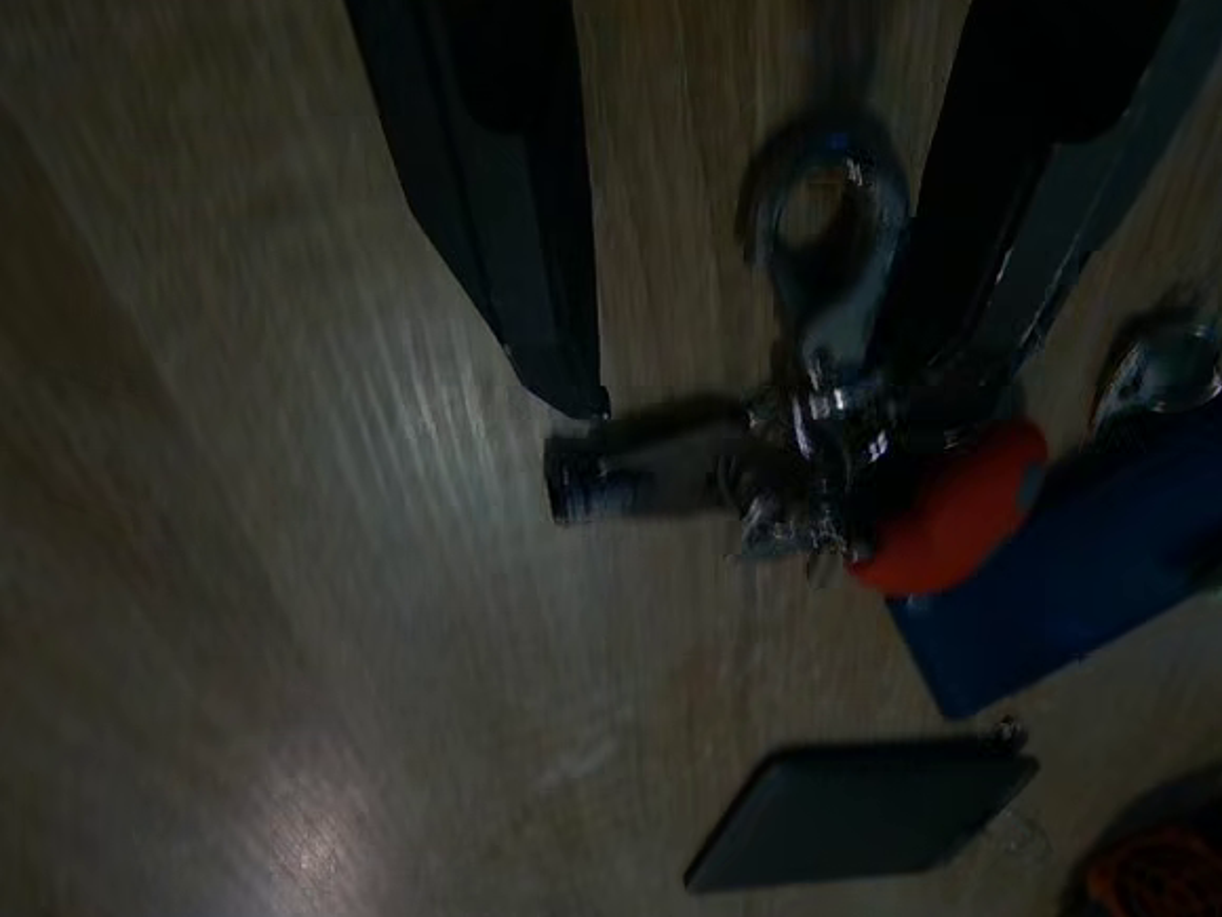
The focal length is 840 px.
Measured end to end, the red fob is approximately 4.4 centimeters.
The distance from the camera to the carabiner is 13.4 centimeters.
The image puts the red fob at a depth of 15.6 centimeters.
